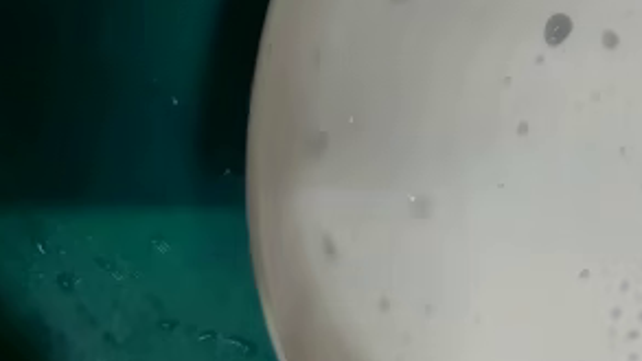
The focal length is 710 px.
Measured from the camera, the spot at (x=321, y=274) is 5.1 inches away.
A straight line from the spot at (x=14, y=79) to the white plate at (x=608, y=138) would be 4.2 inches long.
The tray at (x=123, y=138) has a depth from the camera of 4.5 inches.
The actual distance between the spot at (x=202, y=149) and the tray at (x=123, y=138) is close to 0.5 inches.
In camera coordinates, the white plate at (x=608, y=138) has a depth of 5.5 inches.
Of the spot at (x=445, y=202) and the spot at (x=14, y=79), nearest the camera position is the spot at (x=14, y=79).
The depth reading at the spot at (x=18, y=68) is 4.2 inches.
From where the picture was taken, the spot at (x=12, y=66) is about 4.2 inches away.
